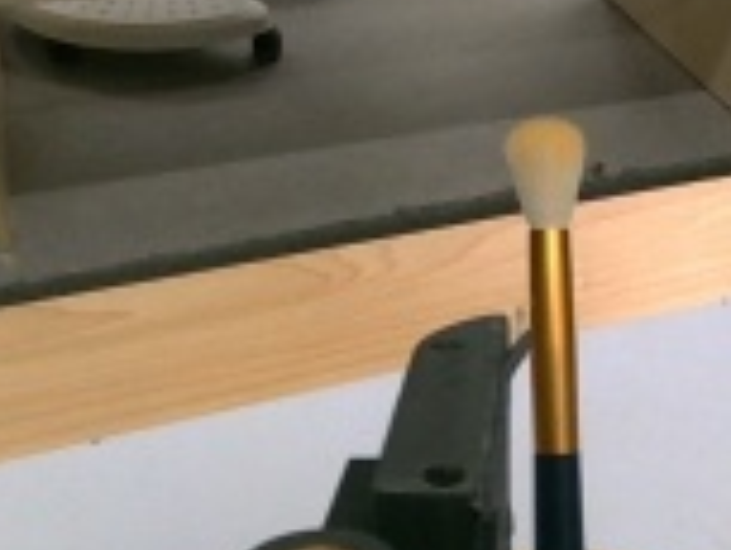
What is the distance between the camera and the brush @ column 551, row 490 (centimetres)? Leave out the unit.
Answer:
12.7
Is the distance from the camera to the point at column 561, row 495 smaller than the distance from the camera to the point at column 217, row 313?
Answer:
yes
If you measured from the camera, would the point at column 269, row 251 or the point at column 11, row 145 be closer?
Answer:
point at column 269, row 251
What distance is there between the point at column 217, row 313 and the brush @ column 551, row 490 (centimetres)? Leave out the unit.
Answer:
25.8
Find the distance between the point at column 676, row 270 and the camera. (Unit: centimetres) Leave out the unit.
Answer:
38.2
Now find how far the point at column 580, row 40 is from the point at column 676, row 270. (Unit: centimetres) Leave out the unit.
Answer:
160.7
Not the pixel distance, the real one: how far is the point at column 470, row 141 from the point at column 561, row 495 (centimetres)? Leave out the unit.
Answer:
152.7
